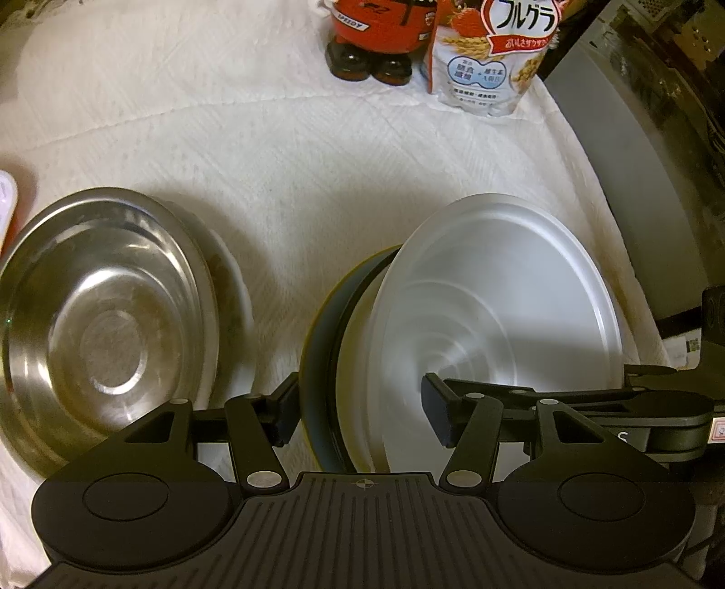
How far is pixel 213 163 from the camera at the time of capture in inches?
9.03

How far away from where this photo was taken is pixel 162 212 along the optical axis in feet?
0.503

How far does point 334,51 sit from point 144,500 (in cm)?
37.0

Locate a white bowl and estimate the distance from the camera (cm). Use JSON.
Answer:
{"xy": [498, 299], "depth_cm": 16.9}

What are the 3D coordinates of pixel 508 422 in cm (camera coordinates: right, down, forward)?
(4.0, 3.5, 8.6)

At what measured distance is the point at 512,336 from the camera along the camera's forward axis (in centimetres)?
17.3

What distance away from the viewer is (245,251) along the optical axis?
0.219 metres

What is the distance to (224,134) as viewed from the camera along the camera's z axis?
0.783ft

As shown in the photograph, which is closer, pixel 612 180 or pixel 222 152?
pixel 222 152

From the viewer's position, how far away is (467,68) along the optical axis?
25.2 centimetres

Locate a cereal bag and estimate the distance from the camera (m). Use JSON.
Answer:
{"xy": [493, 58], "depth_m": 0.240}

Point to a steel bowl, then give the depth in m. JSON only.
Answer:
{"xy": [100, 326], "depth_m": 0.173}

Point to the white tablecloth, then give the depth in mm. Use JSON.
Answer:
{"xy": [317, 172], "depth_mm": 250}

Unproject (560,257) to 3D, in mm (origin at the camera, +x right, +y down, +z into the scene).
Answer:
(91, -19, 141)

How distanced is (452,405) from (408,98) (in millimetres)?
306

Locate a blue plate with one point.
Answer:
(319, 353)

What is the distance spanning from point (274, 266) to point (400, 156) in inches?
5.72

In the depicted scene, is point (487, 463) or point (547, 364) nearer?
point (487, 463)

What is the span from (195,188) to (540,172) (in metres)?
0.333

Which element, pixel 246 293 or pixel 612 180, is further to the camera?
pixel 612 180

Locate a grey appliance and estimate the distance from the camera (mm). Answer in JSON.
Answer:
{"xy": [635, 158], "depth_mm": 248}

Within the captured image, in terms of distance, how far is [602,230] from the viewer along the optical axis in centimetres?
28.7

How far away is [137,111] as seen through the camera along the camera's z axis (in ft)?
0.719
